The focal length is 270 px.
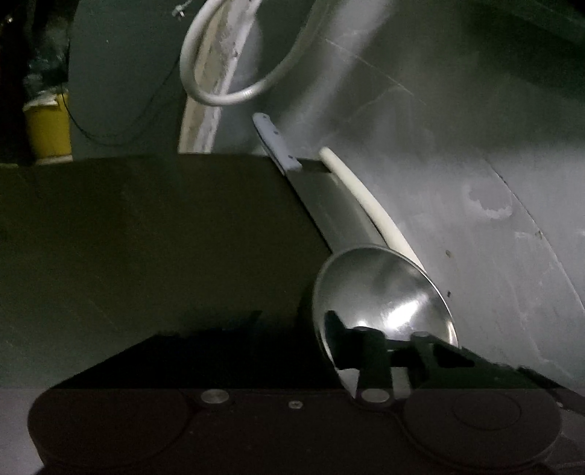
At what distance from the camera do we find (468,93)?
0.192m

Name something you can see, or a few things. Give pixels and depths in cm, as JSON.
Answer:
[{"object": "shiny round steel bowl", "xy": [380, 292], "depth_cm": 20.2}]

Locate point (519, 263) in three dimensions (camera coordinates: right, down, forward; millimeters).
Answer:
(195, 10, 182)

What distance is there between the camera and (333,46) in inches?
12.56

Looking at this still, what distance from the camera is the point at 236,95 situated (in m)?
0.369

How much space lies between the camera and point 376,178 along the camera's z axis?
0.308m

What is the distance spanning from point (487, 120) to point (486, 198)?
0.075 meters

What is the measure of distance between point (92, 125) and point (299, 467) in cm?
97.4

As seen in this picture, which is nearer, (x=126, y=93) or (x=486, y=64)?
(x=486, y=64)

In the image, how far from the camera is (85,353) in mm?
116

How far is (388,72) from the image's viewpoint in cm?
26.1

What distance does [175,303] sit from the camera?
0.163 m

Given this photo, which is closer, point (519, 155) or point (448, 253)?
point (519, 155)

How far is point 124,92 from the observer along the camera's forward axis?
0.589 m

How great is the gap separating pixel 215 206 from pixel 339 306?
0.432 feet

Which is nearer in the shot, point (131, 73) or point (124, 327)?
point (124, 327)

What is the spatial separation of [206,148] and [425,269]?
18.92 inches

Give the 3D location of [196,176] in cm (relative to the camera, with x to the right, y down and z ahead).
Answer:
(-9.5, -7.1, 23.9)
